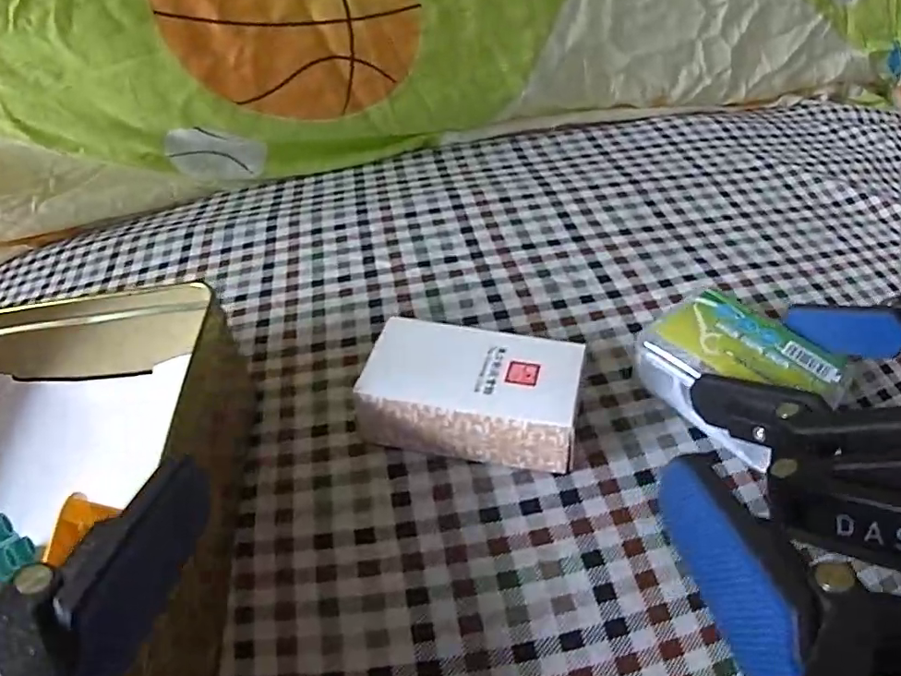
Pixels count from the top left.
Moving the gold tin at (210,316) horizontally to reach the white carton at (473,394): right or left?
right
Is the white carton at (473,394) slimmer than 9.7cm?
yes
